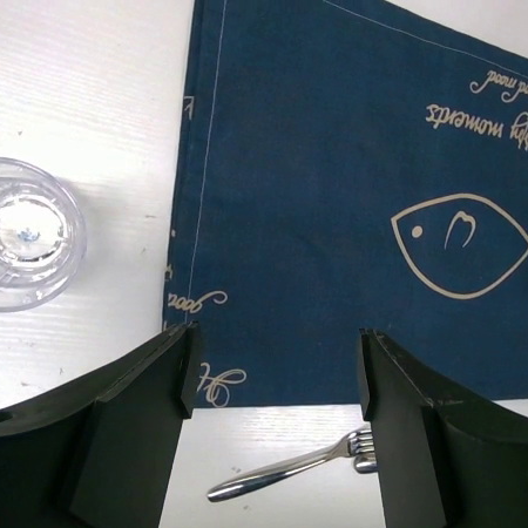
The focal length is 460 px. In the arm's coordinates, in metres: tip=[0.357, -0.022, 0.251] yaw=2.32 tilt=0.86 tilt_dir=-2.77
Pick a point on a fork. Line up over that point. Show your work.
Fork: pixel (356, 442)
Where the gripper would land: (172, 278)
Gap right in the image ~ 0.177 m
Gap up in the image ~ -0.171 m
Image right, in the arm's axes = (cos(yaw), sin(yaw)) = (cos(2.32), sin(2.32)) = (-0.681, 0.732)
Image up, in the arm's axes = (-sin(yaw), cos(yaw)) = (-0.732, -0.681)
Move = gap right * image right + gap up * image up = 0.177 * (-0.681, 0.732) + (-0.171) * (-0.732, -0.681) = (0.005, 0.246) m
Target = tip + move = (0.357, -0.022) + (0.005, 0.246) = (0.362, 0.224) m
Length of the move = sqrt(0.005**2 + 0.246**2) = 0.246 m
Lined up before moving (within 0.02 m)? 0.246 >= 0.02, so no
